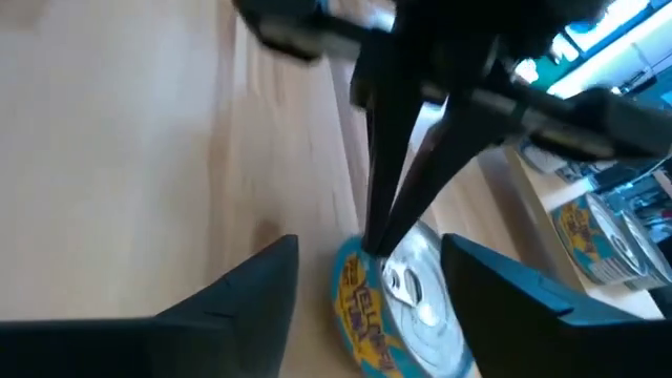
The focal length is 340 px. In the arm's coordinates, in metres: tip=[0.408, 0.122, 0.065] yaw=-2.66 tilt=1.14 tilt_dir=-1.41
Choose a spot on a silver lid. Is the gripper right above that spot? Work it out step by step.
Silver lid: at (414, 284)
Where the gripper would land: (274, 314)
Gap right in the picture ≈ 0.055 m
Gap up in the picture ≈ 0.014 m
Picture right, in the arm's axes = (cos(yaw), sin(yaw)) = (cos(-2.66), sin(-2.66)) = (-0.886, -0.463)
Picture up, in the arm's axes = (-sin(yaw), cos(yaw)) = (0.463, -0.886)
Move = gap right × picture right + gap up × picture up = 0.055 × (-0.886, -0.463) + 0.014 × (0.463, -0.886) = (-0.042, -0.038) m
New position = tip + move = (0.408, 0.122) + (-0.042, -0.038) = (0.366, 0.084) m
Distance to move = √((-0.042)² + (-0.038)²) = 0.057 m
Lined up (within 0.02 m)? 0.057 ≥ 0.02, so no
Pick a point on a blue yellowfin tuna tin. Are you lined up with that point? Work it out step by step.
Blue yellowfin tuna tin: at (601, 250)
Where the gripper would land: (274, 314)
Gap right in the picture ≈ 0.263 m
Gap up in the picture ≈ 0.087 m
Picture right, in the arm's axes = (cos(yaw), sin(yaw)) = (cos(-2.66), sin(-2.66)) = (-0.886, -0.463)
Picture up, in the arm's axes = (-sin(yaw), cos(yaw)) = (0.463, -0.886)
Move = gap right × picture right + gap up × picture up = 0.263 × (-0.886, -0.463) + 0.087 × (0.463, -0.886) = (-0.193, -0.199) m
New position = tip + move = (0.408, 0.122) + (-0.193, -0.199) = (0.215, -0.077) m
Distance to move = √((-0.193)² + (-0.199)²) = 0.277 m
Lined up (within 0.02 m)? 0.277 ≥ 0.02, so no
